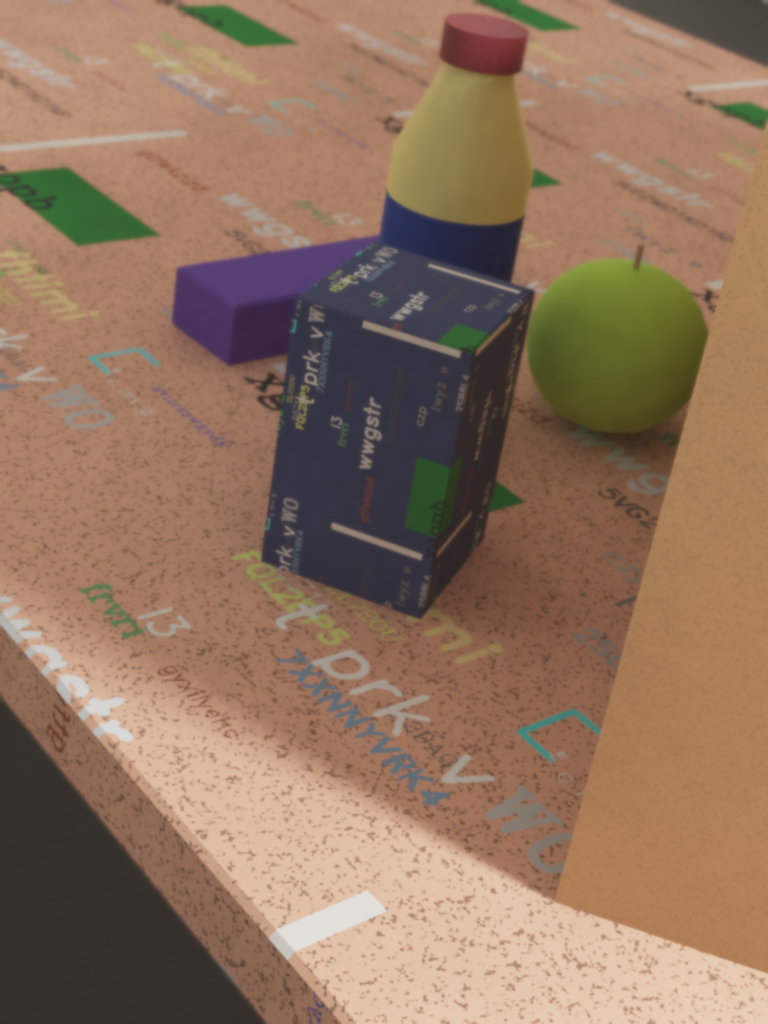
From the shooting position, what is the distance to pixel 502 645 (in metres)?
0.529

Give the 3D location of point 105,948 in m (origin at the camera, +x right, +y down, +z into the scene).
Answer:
(-0.240, 0.377, 1.420)

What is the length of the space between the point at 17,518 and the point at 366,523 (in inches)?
4.72

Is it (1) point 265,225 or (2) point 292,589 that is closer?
(2) point 292,589

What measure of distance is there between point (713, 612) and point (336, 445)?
6.79 inches

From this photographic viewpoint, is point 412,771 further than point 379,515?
No

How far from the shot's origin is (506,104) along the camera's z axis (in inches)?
22.74

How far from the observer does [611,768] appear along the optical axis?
406 mm

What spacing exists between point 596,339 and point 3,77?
47.7cm

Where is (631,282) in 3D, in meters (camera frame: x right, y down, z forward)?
(0.096, -0.089, 0.638)

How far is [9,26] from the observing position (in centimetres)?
103.9

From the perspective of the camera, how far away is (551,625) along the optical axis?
1.782ft

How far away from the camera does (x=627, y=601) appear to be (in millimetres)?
563

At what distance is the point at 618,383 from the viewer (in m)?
0.633

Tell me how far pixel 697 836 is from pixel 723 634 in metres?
0.059

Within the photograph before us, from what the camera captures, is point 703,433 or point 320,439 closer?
point 703,433

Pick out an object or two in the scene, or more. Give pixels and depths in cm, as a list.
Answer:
- box [393, 424]: 50.6 cm

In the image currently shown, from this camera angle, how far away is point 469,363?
0.487 meters
